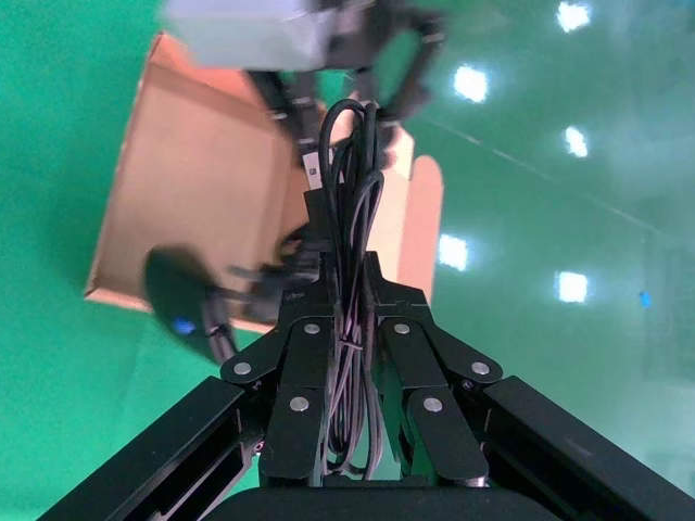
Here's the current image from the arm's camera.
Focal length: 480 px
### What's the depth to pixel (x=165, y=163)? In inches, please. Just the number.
17.0

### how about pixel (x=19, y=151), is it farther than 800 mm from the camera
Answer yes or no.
no

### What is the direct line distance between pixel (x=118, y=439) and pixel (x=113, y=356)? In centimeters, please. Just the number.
6.9

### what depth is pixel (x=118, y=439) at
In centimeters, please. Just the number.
38.5

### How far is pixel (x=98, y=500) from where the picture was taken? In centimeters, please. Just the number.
6.8

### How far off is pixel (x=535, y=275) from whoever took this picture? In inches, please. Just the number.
29.8

